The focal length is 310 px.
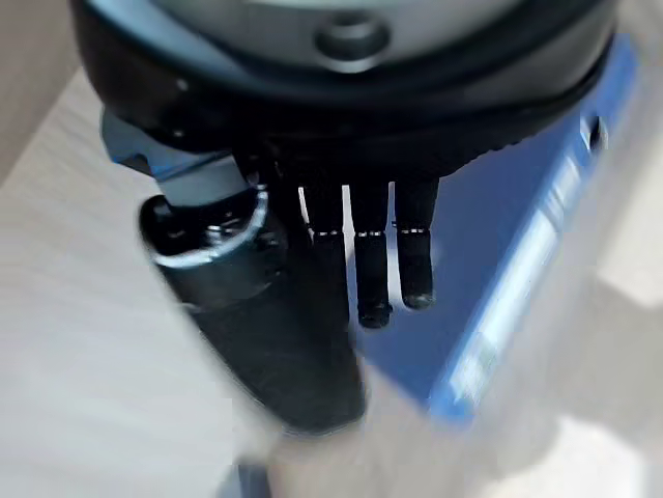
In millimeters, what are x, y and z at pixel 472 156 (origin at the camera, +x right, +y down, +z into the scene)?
(32, -23, 69)

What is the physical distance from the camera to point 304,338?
7.1 centimetres

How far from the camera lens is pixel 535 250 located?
23.0 centimetres

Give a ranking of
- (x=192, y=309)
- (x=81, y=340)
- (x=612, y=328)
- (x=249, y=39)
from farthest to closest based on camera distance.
(x=81, y=340)
(x=612, y=328)
(x=192, y=309)
(x=249, y=39)

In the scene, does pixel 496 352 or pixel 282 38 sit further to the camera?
pixel 496 352

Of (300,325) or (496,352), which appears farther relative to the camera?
(496,352)

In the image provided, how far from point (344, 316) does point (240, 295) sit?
0.100 ft

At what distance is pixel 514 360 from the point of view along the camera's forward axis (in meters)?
0.219

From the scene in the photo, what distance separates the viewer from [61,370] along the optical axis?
0.326 metres

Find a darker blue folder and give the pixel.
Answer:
(519,239)

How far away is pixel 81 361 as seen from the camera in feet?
1.083

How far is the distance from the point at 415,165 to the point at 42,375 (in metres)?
0.427

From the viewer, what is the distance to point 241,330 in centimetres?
6.6

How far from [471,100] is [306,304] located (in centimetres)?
4.9

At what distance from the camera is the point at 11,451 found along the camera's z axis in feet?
1.087

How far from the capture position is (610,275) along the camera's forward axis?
0.635ft

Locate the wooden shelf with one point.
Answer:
[93,260]

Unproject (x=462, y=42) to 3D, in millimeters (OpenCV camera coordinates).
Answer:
(18, -30, 43)
